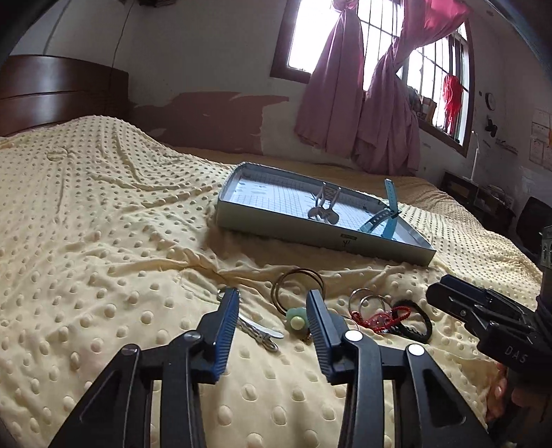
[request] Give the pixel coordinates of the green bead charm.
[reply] 297,317
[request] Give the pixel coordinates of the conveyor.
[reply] Conveyor not visible
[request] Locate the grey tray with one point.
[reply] 311,235
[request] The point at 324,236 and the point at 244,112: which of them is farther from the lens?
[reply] The point at 244,112
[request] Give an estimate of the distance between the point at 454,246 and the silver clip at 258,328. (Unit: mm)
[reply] Around 514 mm
